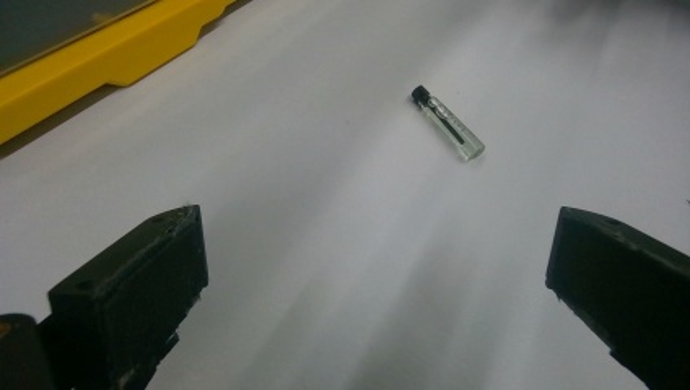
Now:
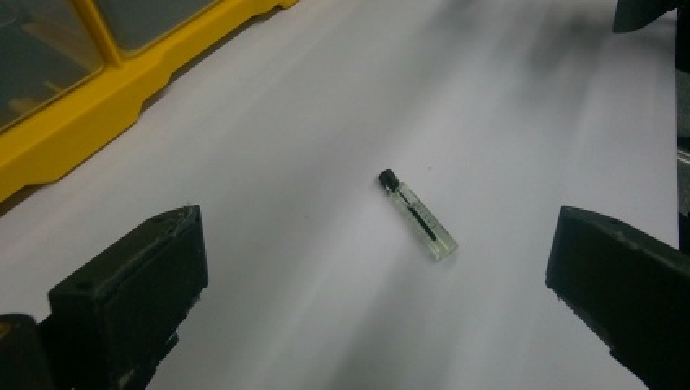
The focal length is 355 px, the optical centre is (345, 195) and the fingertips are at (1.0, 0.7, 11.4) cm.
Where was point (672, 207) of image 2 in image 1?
out of view
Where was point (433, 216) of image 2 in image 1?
[461, 123]
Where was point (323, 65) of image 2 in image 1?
[359, 9]
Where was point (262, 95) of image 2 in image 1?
[305, 29]
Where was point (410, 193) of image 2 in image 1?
[440, 106]
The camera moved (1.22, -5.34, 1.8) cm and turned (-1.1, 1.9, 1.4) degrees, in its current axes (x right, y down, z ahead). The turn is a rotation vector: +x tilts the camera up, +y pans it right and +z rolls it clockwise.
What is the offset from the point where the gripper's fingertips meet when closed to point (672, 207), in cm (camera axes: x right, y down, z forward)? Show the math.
In image 1: out of view, so can't triangulate
Depth by eye ≈ 19.7 cm
Right of the camera ≈ 18.4 cm
Down from the camera ≈ 0.7 cm
Offset = (right, down, depth) − fingertips = (18.4, 0.7, 19.7) − (1.0, 0.7, 11.4) = (17.4, 0.0, 8.3) cm
Would the fingertips close on that exact spot? no
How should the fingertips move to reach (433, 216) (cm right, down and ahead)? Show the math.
In image 1: (461, 123)
Lens distortion: small
With the camera's turn undone = (461, 123) rotated by (1.1, -1.9, -1.4) degrees = (447, 114)
Parallax in y = 114 − 216 = -102 px
Pixels from centre = 114 − 195 = -81 px
Depth = (focal length × move down − pixels from centre × move ahead) / parallax = (355 × (-5.34) − (-81) × 1.8) / (-102) = (-1895.7 − (-145.8)) / (-102) = -1749.9 / (-102) = 17.2 cm
Right of the camera = (x − centre x) × depth / focal length = (433 − 345) × 17.2 / 355 = 4.3 cm
Down from the camera = (y − centre y) × depth / focal length = (216 − 195) × 17.2 / 355 = 1.0 cm
Offset = (right, down, depth) − fingertips = (4.3, 1.0, 17.2) − (1.0, 0.7, 11.4) = (3.3, 0.3, 5.8) cm
Would the fingertips close on that exact spot? no
